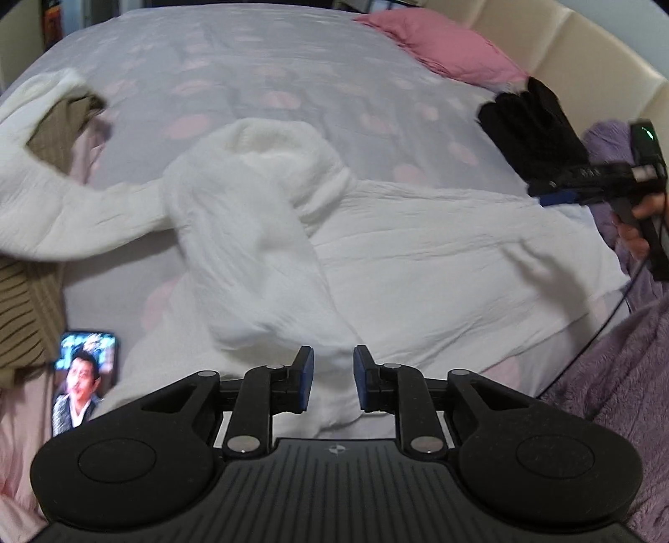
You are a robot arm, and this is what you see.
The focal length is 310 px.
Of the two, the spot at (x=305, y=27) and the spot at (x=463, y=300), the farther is the spot at (x=305, y=27).
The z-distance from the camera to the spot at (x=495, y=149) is 60 centimetres.
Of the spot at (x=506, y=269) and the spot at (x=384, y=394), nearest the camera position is the spot at (x=384, y=394).
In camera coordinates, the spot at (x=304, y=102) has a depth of 49 centimetres.
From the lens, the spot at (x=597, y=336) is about 38 centimetres away.
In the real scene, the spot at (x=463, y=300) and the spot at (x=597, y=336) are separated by 30 centimetres, point to point.
